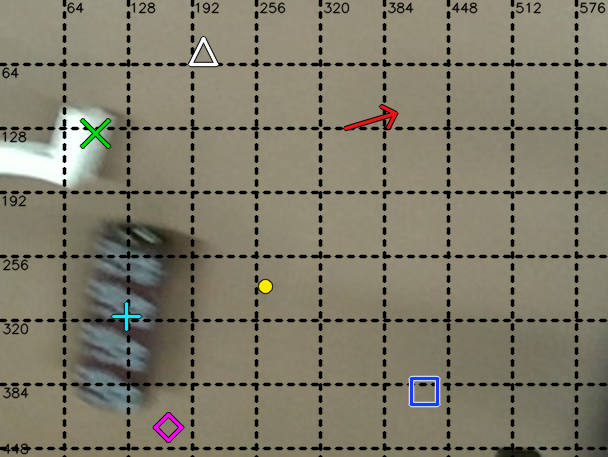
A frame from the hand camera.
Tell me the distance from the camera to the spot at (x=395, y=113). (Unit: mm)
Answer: 300 mm
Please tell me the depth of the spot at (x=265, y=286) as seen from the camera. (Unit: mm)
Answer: 319 mm
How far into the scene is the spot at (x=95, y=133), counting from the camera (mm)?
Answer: 297 mm
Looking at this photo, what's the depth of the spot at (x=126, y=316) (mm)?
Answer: 297 mm
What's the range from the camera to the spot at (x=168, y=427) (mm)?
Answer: 337 mm
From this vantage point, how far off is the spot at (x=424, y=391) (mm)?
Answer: 328 mm
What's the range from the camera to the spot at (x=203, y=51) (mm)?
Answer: 297 mm
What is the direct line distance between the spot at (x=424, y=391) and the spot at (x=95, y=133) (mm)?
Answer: 154 mm
